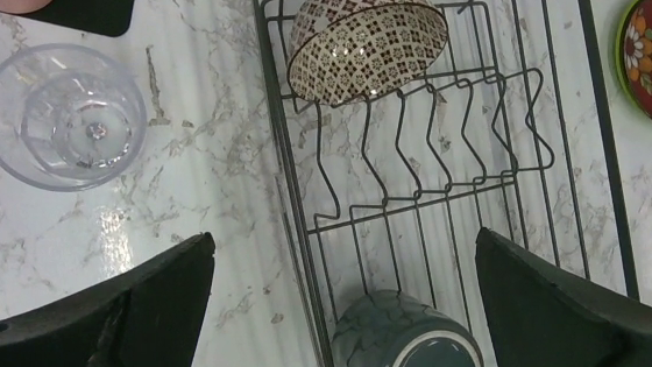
[request] is it lined up with the speckled beige-brown patterned bowl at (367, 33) within 0.04 meters or not
Format: JSON
[reply] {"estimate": true}
[request] What direction, left or right, puts the gripper in line with the dish rack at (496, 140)? Format: JSON
[reply] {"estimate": "right"}
[request] How far is the mug at (408, 361) laterally from where the fingertips are? [m] Format: JSON Count right as positive.
[reply] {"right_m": 0.04}
[request] Distance from the jaw tips to the dish rack along the approach axis? [m] Format: JSON
[reply] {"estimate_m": 0.24}
[request] What is the depth gap between the gripper fingertips and the mug at (408, 361), along the approach direction only? [m] Format: JSON
[reply] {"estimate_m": 0.02}
